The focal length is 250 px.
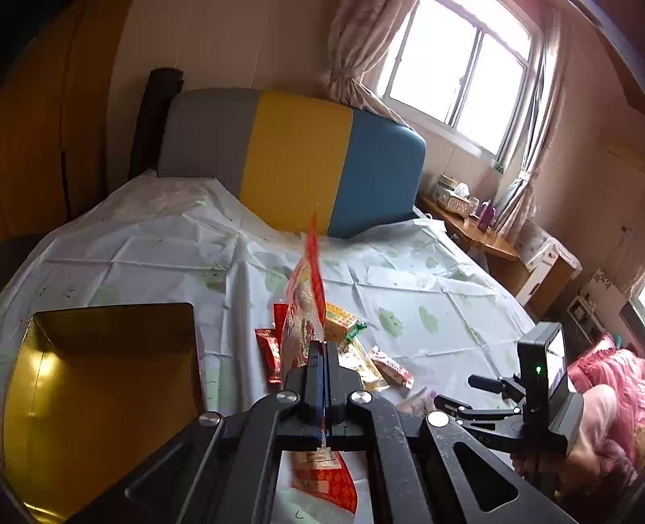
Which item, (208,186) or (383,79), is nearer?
(208,186)

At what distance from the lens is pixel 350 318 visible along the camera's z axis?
353mm

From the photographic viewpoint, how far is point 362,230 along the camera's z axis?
1.028 metres

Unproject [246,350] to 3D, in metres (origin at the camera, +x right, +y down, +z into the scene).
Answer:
(-0.090, 0.085, 0.287)

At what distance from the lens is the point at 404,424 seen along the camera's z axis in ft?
0.212

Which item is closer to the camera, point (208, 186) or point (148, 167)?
point (208, 186)

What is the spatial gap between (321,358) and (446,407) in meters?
0.213

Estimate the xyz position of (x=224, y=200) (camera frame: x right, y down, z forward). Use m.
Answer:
(-0.309, -0.260, 0.729)

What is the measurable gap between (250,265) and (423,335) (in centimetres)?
32.6

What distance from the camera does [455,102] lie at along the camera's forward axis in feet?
3.388

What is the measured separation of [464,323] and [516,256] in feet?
3.119

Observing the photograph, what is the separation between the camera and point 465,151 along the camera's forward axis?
3.966 ft

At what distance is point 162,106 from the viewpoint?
26.45 inches

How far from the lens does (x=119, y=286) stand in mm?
305

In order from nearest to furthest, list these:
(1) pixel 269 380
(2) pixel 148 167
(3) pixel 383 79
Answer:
(1) pixel 269 380 → (2) pixel 148 167 → (3) pixel 383 79

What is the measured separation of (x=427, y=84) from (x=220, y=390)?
1.631 meters

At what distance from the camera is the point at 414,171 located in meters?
0.955
